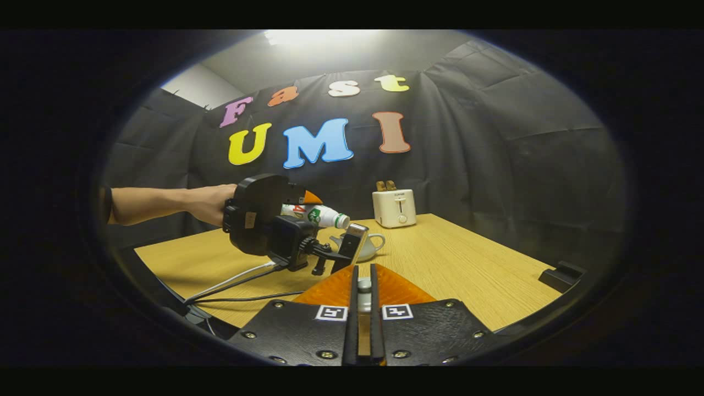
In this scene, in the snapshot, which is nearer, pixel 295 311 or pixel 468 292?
pixel 295 311

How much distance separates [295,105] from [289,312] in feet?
3.536

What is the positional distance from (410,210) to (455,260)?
32.4cm

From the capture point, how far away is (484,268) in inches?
7.74

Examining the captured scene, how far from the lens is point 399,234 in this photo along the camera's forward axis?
48.3cm

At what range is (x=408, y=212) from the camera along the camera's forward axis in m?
0.563

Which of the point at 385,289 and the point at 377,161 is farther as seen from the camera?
the point at 377,161

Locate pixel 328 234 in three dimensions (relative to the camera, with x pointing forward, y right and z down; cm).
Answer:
(55.1, -8.1, 8.8)

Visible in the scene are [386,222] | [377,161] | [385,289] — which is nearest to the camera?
[385,289]

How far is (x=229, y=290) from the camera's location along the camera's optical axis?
0.643 ft

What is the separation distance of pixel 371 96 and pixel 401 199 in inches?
27.71

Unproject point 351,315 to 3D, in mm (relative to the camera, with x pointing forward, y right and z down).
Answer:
(71, 0, 63)

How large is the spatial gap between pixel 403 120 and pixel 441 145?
0.245m

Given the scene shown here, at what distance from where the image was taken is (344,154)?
0.762m

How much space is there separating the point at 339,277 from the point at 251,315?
0.169 meters

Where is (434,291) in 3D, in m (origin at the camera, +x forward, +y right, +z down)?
(0.187, 0.116, 0.129)

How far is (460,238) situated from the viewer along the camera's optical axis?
36.3 centimetres

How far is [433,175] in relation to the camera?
73.4cm

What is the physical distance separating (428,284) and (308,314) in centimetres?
21.2

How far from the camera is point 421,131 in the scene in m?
0.707

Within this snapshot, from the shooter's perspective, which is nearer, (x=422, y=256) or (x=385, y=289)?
(x=385, y=289)

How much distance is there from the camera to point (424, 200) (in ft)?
2.503

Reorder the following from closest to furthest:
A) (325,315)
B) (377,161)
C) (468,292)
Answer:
(325,315) → (468,292) → (377,161)
